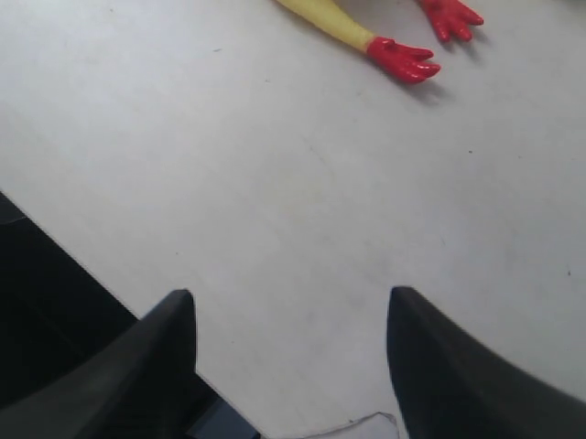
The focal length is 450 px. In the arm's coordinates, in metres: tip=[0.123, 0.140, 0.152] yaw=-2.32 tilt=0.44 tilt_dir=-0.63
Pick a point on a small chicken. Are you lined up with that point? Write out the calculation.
Small chicken: at (450, 17)
Spot straight below the gripper: (299, 271)
Error right in the image ≈ 0.094 m
Error up in the image ≈ 0.165 m
Image right, in the arm's axes = (cos(yaw), sin(yaw)) = (cos(-2.32), sin(-2.32)) = (-0.681, -0.732)
Image up, in the arm's axes = (-sin(yaw), cos(yaw)) = (0.732, -0.681)
Move = error right × image right + error up × image up = 0.094 × (-0.681, -0.732) + 0.165 × (0.732, -0.681) = (0.057, -0.181) m
Target = tip + move = (0.123, 0.140) + (0.057, -0.181) = (0.180, -0.041) m
Length of the move = √(0.057² + (-0.181)²) = 0.190 m
Lined up (within 0.02 m)? 0.190 ≥ 0.02, so no
